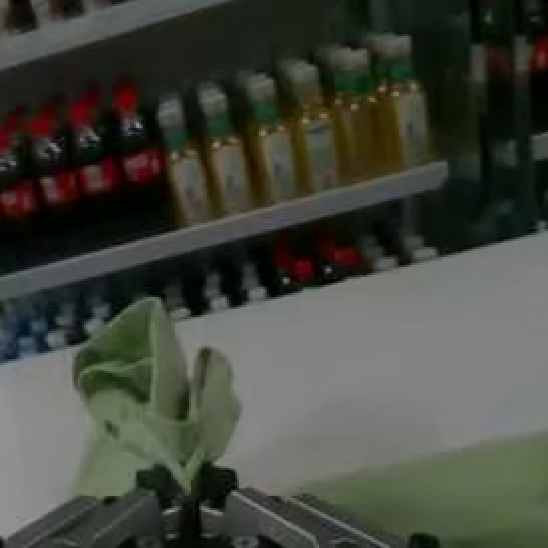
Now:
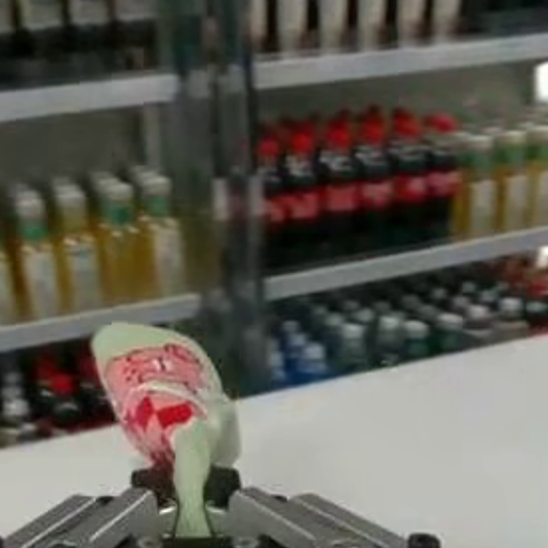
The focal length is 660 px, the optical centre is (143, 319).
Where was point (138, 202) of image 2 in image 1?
[375, 68]
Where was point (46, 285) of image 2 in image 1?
[282, 168]
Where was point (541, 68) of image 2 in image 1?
out of view
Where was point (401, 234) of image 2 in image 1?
out of view
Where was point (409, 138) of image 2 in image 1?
out of view
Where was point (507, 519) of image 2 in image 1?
out of view
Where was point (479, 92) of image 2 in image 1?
out of view
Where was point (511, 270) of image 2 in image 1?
out of view
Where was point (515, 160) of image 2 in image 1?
out of view
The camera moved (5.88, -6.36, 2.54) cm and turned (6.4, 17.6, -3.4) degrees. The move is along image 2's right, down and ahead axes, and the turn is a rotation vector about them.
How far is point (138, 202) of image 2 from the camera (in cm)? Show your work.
In image 1: (375, 68)
Lens distortion: small
Without the rotation = (375, 68) rotated by (-6.4, -17.6, 3.4) degrees = (170, 168)
Parallax in y = 168 - 202 = -34 px
Pixels from centre = 168 - 319 = -151 px
Depth = (focal length * move down - pixels from centre * move ahead) / parallax = (660 * (-6.36) - (-151) * 2.54) / (-34) = (-4197.6 - (-383.54)) / (-34) = -3814.06 / (-34) = 112.2 cm
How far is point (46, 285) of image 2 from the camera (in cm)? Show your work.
In image 1: (282, 168)
Lens distortion: small
Without the rotation = (282, 168) rotated by (-6.4, -17.6, 3.4) degrees = (83, 249)
Parallax in x = 83 - 46 = 37 px
Pixels from centre = 83 - 143 = -60 px
Depth = (focal length * move right - pixels from centre * move ahead) / parallax = (660 * 5.88 - (-60) * 2.54) / 37 = (3880.8 - (-152.4)) / 37 = 4033.2 / 37 = 109.0 cm
